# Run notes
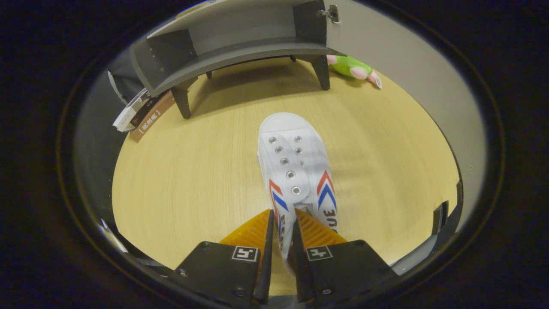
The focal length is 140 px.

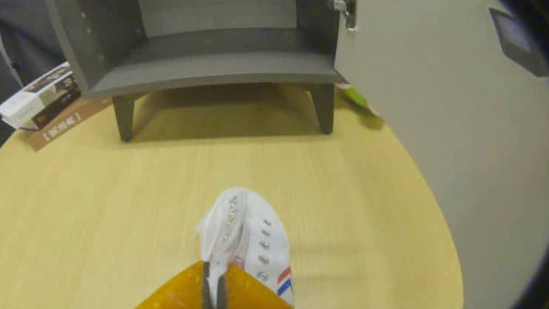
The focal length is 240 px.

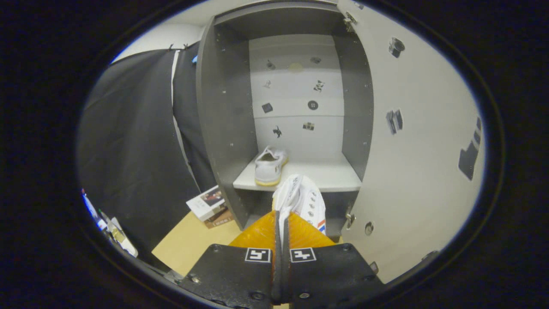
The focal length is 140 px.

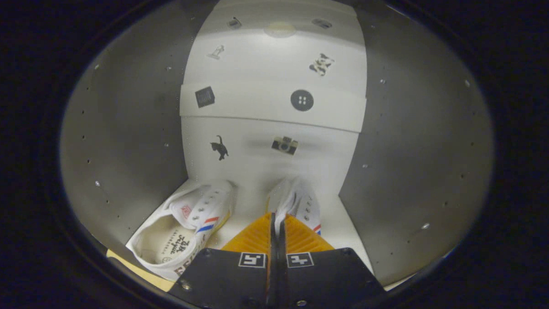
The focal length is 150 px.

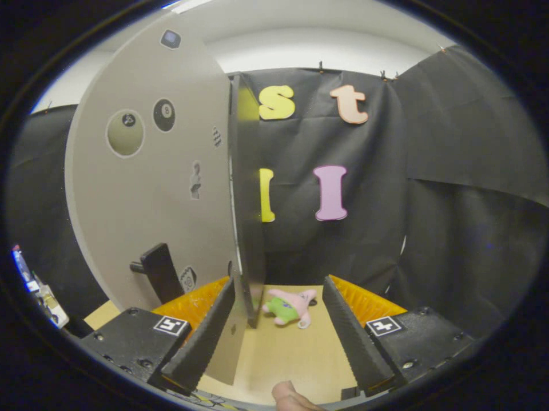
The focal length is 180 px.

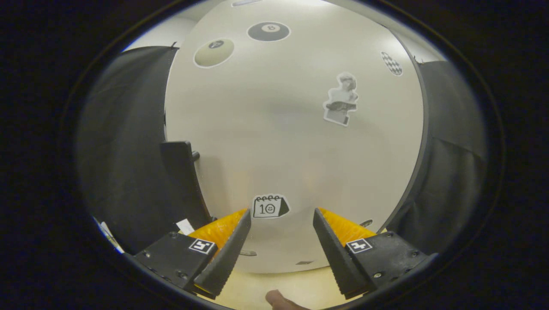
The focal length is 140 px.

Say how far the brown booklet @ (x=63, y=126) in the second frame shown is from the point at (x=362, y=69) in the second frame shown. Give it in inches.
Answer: About 21.2 in.
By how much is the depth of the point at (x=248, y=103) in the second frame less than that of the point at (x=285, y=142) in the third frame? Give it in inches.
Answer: 5.0 in.
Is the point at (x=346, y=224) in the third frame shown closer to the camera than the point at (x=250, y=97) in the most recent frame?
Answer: No.
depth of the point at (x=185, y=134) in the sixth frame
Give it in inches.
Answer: About 6.7 in.
